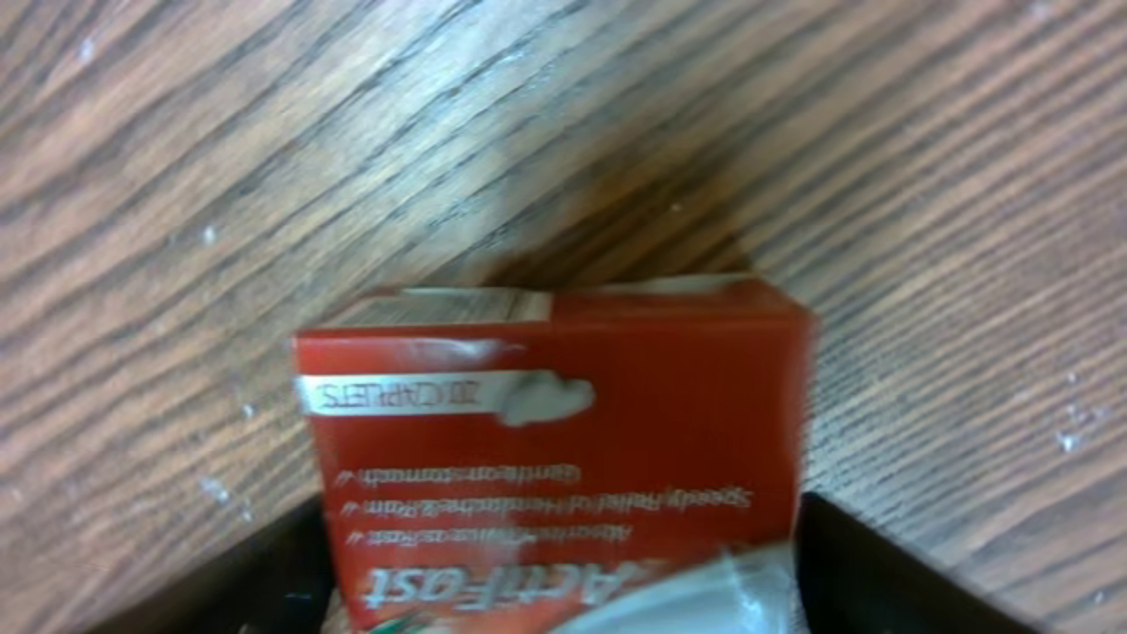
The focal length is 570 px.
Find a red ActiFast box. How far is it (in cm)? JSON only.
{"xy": [557, 430], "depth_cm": 7.5}
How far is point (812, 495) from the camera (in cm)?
8.8
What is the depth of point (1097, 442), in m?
0.108
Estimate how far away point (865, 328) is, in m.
0.103
